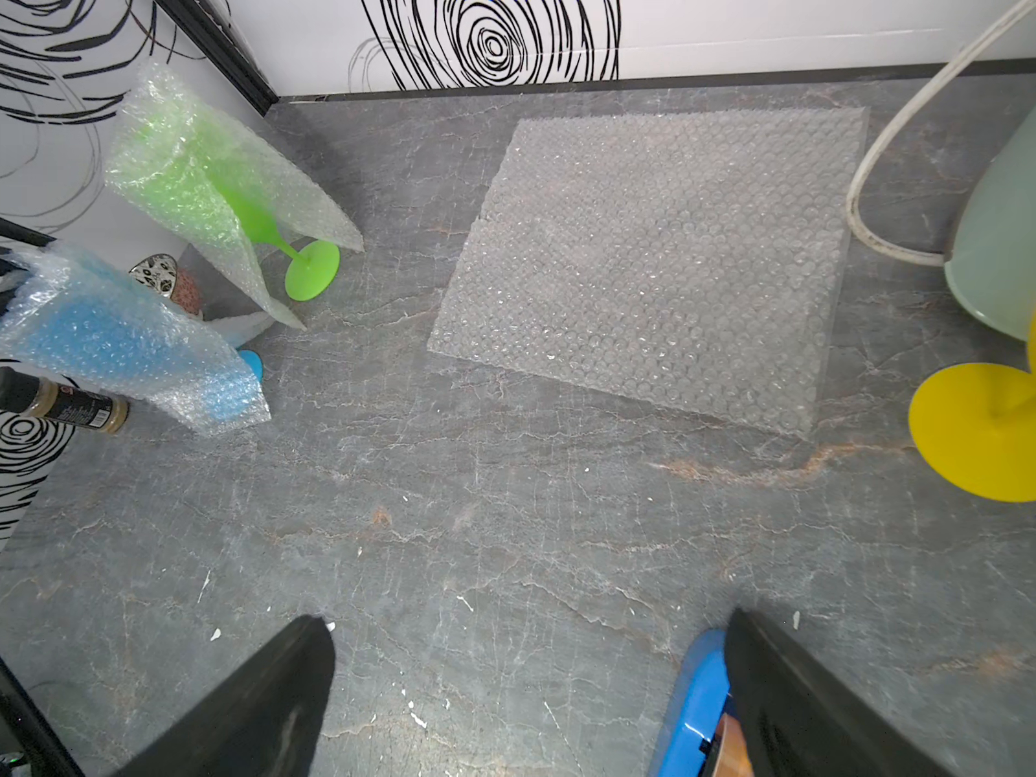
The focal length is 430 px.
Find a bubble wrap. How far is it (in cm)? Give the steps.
Pixel: (89, 325)
Edges: (117, 393), (155, 294)
Apparent size = √((155 - 117)² + (393 - 294)²) = 106 px
Real size ≈ 8.6 cm
Distance = focal length × real size / apparent size = 430 × 8.6 / 106 = 34.9 cm
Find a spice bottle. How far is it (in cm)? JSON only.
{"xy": [15, 392], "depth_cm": 42.9}
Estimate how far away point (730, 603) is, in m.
0.257
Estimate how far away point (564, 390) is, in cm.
33.9
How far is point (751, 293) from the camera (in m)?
0.317
